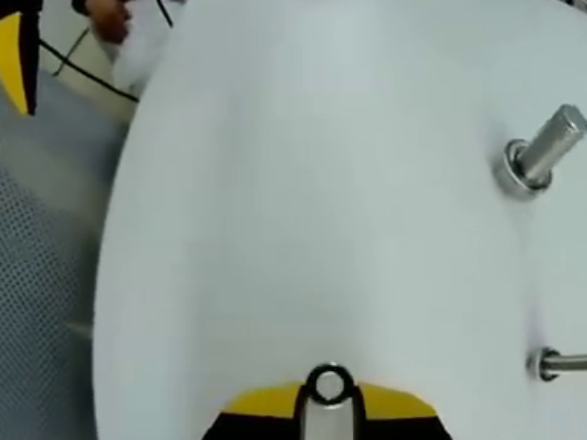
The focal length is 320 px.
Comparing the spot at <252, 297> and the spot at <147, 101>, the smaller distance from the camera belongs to the spot at <252, 297>.
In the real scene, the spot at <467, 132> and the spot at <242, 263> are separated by 16 cm, point to point.
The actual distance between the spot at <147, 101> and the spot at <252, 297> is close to 17 cm.
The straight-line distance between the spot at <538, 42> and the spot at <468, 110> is 18 cm.
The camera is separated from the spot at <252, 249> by 16 cm.
